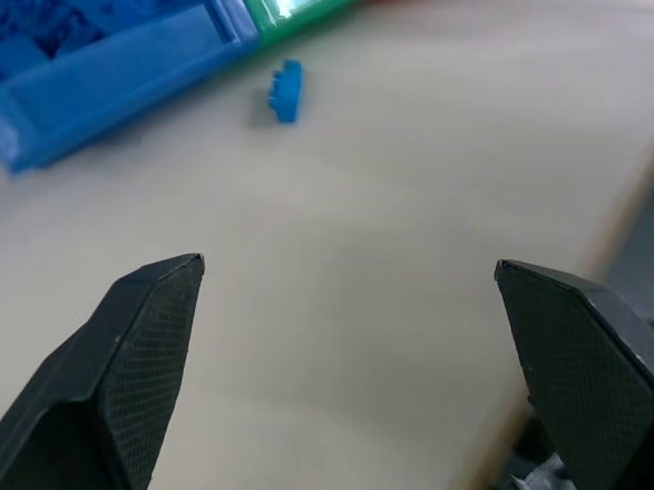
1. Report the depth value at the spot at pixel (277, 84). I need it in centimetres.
Approx. 21.9 centimetres
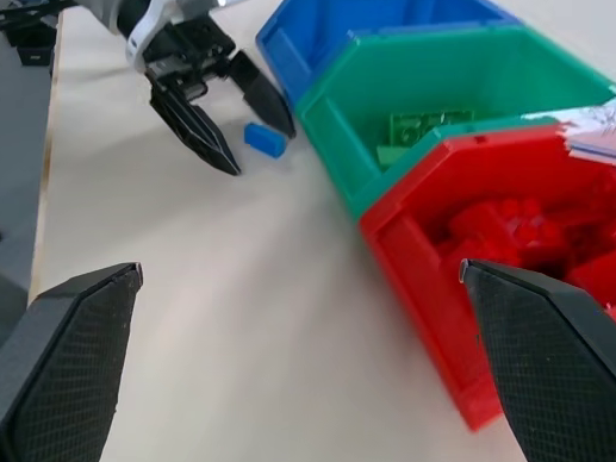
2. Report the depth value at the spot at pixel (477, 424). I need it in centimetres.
Approx. 18.5 centimetres
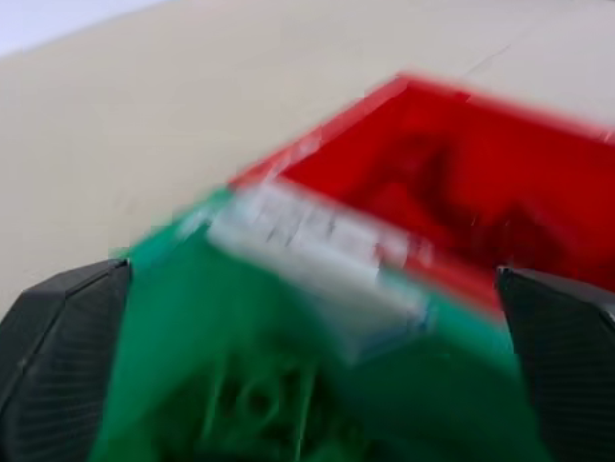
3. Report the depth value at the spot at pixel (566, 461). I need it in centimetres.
Approx. 7.7 centimetres
